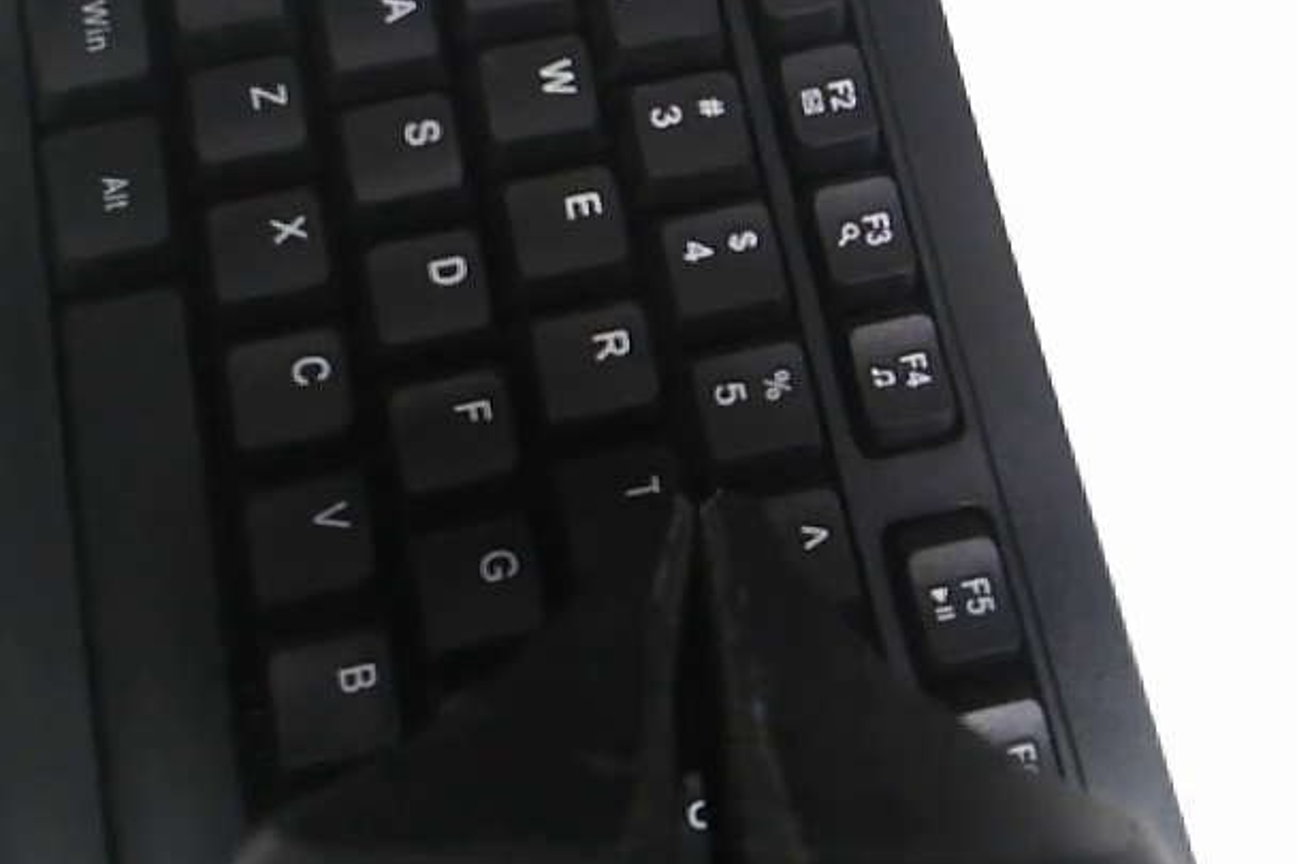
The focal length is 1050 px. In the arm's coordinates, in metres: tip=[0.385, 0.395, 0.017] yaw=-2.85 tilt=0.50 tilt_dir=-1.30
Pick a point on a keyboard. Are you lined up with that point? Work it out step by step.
Keyboard: pixel (429, 289)
Going straight down, the gripper lands at: (691, 618)
Error right in the picture ≈ -0.034 m
Error up in the picture ≈ 0.040 m
Picture right, in the arm's axes = (cos(yaw), sin(yaw)) = (cos(-2.85), sin(-2.85)) = (-0.958, -0.287)
Picture up, in the arm's axes = (-sin(yaw), cos(yaw)) = (0.287, -0.958)
Move = error right · picture right + error up · picture up = -0.034 · (-0.958, -0.287) + 0.040 · (0.287, -0.958) = (0.044, -0.029) m
Target = tip + move = (0.385, 0.395) + (0.044, -0.029) = (0.429, 0.366) m
Distance to move = √(0.044² + (-0.029)²) = 0.053 m
Lined up (within 0.02 m)? 0.053 ≥ 0.02, so no
